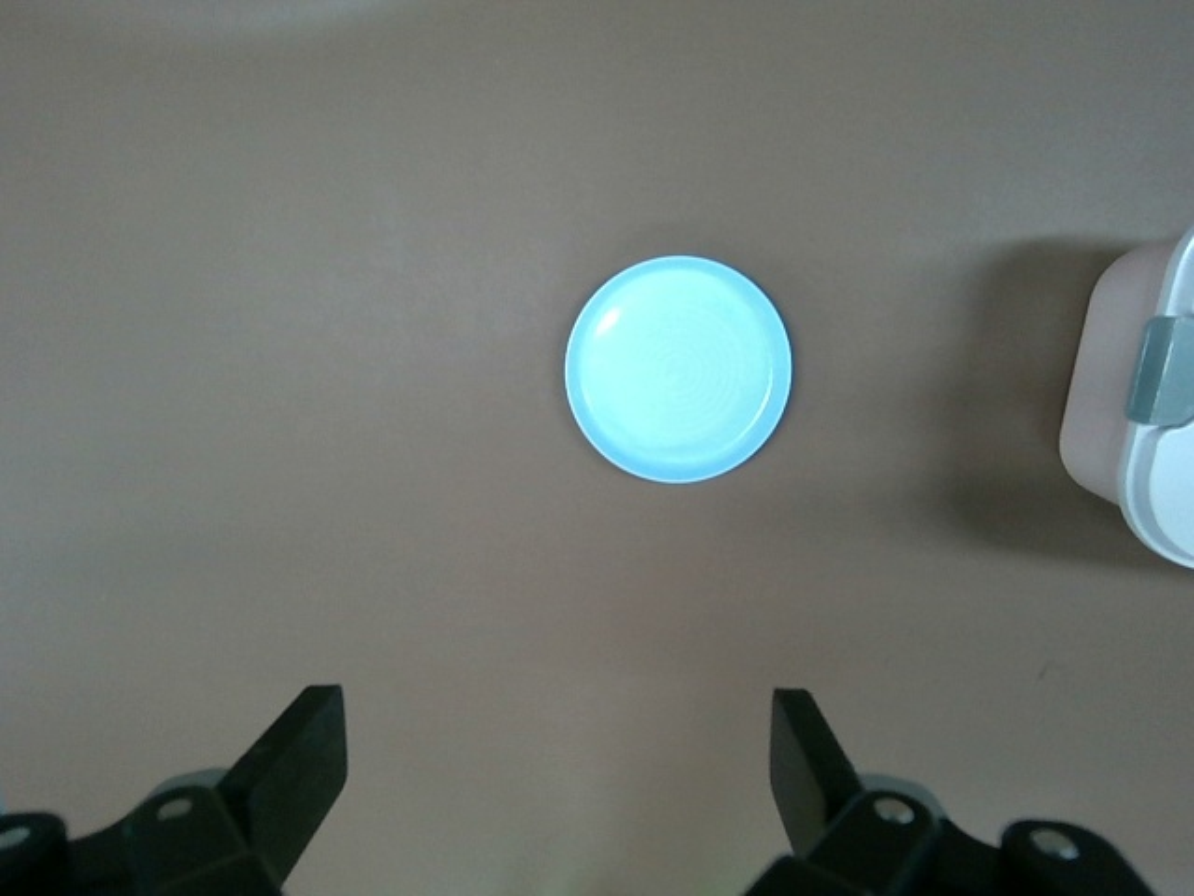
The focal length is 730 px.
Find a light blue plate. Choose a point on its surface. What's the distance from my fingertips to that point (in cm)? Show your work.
Where the fingertips would meet: pixel (557, 729), depth ≈ 16.4 cm
Light blue plate: pixel (678, 364), depth ≈ 60.7 cm
Forward = object depth - fingertip depth = 60.7 - 16.4 = 44.3 cm
Right of the fingertips ≈ 7.3 cm
Down from the fingertips ≈ -13.9 cm
Straight-line distance = sqrt(forward^2 + right^2 + down^2) = sqrt(44.3^2 + 7.3^2 + (-13.9)^2) = 47.0 cm
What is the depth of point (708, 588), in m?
0.643
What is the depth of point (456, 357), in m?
0.631
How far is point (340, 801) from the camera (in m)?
0.717
